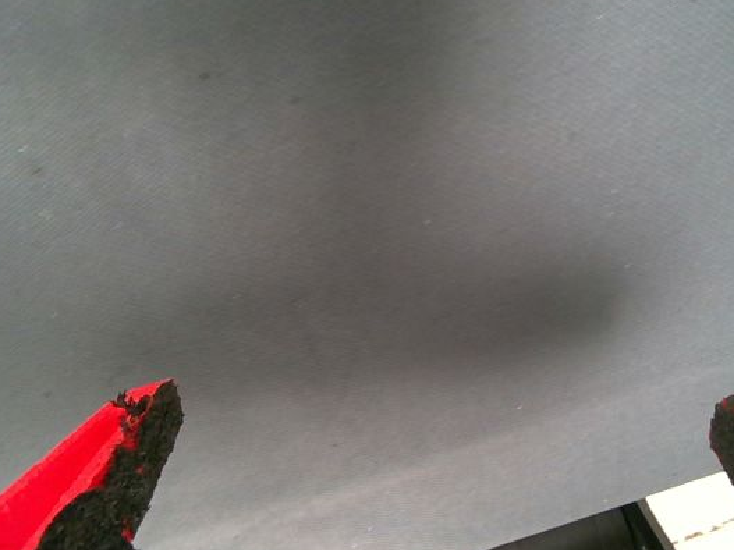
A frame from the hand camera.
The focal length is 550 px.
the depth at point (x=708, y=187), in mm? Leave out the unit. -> 126
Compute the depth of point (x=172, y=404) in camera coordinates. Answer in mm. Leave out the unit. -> 100
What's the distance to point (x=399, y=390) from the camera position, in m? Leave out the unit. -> 0.143
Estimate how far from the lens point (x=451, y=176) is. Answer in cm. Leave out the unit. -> 11.3
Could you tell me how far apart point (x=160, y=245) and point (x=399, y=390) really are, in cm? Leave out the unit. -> 7.0
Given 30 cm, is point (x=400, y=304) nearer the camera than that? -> Yes.
